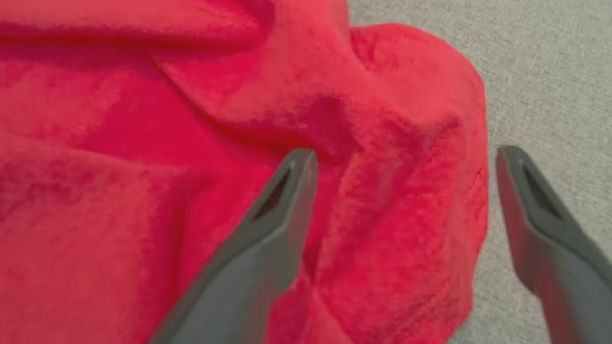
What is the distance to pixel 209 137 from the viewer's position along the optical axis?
0.152 m

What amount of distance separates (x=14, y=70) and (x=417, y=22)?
6.40 inches

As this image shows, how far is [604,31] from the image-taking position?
0.735 feet

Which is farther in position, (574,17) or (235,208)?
(574,17)

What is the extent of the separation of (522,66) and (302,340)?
16.3cm

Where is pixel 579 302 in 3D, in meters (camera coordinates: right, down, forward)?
(0.043, 0.021, 0.067)

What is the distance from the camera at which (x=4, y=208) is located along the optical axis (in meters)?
0.128

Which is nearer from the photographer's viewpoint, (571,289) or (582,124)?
(571,289)

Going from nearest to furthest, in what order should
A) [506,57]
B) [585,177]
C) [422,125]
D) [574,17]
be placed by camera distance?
[422,125] → [585,177] → [506,57] → [574,17]

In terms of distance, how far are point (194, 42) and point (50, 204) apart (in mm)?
60

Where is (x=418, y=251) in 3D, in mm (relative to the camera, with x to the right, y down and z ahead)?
(32, 23, 127)

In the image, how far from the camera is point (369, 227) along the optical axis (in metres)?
0.129

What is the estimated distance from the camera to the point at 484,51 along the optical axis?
206 millimetres

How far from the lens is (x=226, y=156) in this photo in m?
0.151

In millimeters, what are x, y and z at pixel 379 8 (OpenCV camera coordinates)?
(36, -82, 215)

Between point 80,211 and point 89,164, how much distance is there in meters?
0.013

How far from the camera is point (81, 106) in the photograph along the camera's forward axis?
0.497 feet

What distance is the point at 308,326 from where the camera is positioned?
125 millimetres

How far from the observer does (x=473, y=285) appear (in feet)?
0.501

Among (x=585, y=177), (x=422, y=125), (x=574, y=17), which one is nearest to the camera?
(x=422, y=125)

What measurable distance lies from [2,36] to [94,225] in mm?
69

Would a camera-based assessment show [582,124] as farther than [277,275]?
Yes
